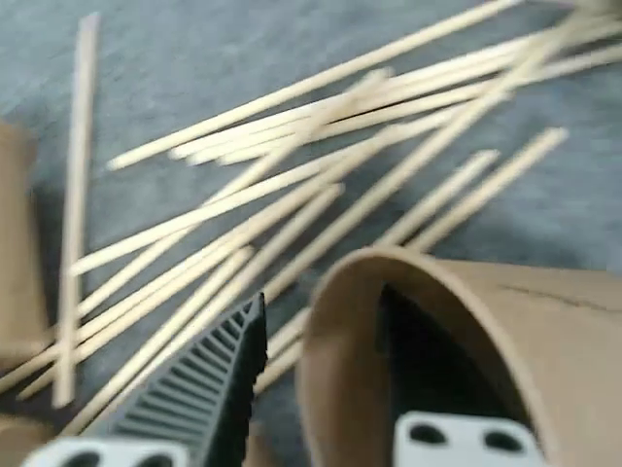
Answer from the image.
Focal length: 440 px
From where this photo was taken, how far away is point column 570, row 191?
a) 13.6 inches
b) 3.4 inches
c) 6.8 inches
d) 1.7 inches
c
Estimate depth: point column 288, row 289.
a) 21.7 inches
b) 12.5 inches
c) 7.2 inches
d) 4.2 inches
c
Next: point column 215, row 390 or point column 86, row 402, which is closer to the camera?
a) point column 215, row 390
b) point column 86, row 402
a
